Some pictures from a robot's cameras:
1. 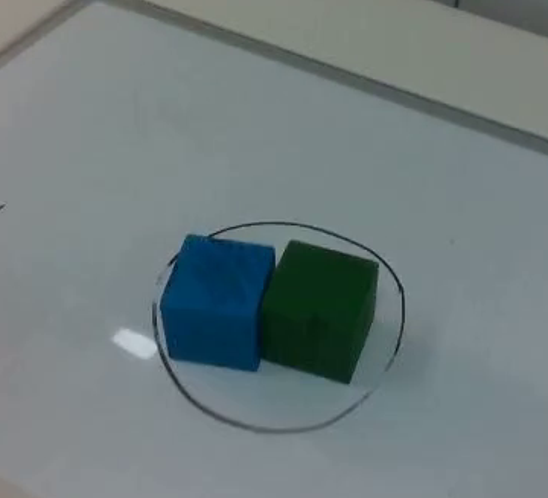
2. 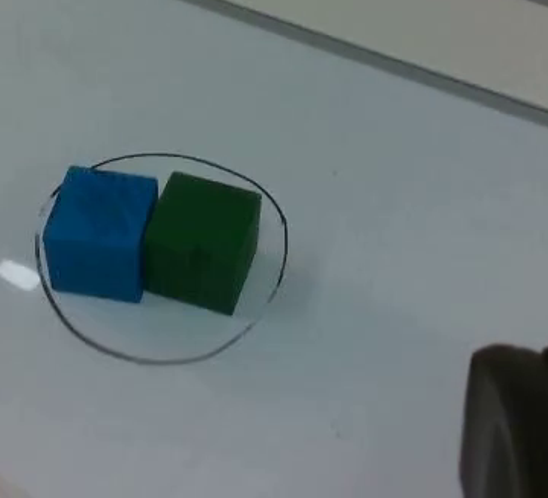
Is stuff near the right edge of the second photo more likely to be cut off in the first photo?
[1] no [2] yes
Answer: [2] yes
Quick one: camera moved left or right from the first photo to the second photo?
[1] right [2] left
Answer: [1] right
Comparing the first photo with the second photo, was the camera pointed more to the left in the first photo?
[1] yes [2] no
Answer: [1] yes
